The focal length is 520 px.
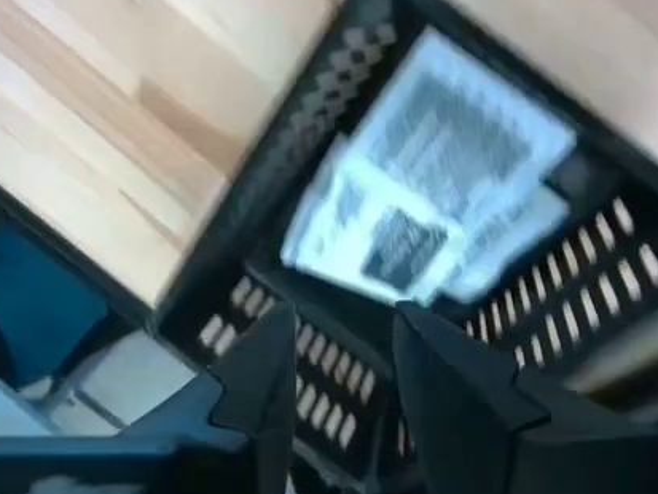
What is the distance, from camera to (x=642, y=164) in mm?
118

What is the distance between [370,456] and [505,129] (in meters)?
0.14

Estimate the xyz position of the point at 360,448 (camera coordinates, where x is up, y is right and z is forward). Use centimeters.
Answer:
(-8.3, 1.3, 21.5)

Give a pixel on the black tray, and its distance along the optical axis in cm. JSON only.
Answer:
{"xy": [596, 260], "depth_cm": 16.5}

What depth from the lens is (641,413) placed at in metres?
0.20

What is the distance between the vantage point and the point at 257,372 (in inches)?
2.90

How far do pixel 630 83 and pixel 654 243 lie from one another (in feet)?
0.16

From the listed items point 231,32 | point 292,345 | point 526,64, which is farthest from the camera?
point 231,32

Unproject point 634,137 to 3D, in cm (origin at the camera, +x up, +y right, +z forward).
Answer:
(3.4, 9.4, 16.3)

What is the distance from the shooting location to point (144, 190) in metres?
0.23

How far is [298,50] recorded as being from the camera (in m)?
0.18

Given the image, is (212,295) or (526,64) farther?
(212,295)

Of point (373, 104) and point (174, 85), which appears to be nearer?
point (373, 104)

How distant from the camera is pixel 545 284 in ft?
0.59

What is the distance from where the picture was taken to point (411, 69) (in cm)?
16.6

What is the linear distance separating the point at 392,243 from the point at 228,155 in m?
0.07

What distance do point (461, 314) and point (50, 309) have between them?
55.3 cm

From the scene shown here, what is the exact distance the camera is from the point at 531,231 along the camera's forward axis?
7.28 inches
